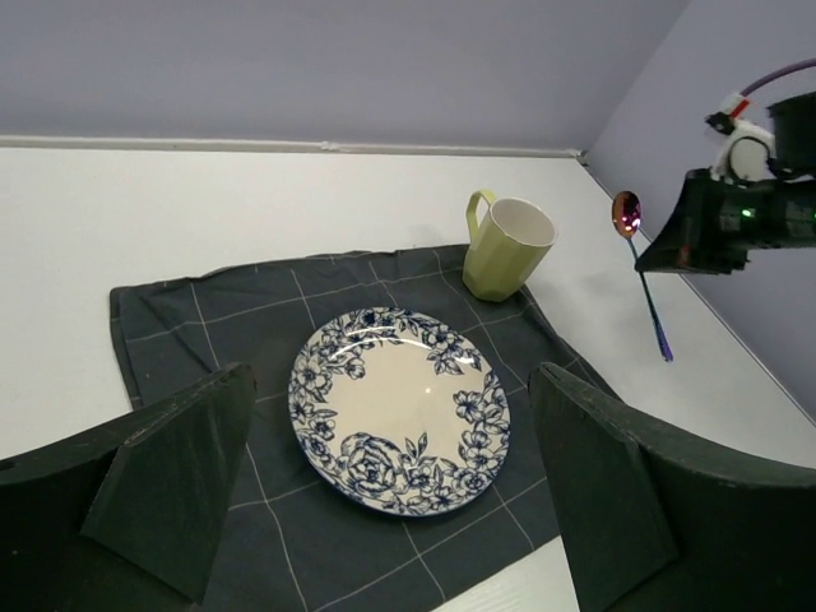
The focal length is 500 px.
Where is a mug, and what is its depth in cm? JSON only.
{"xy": [514, 236], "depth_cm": 58.4}
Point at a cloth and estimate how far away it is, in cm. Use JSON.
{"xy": [301, 548], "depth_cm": 37.4}
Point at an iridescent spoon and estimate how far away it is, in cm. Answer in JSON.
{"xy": [625, 204], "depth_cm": 58.3}
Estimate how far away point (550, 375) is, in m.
0.132
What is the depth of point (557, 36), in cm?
74.9
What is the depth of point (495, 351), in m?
0.559
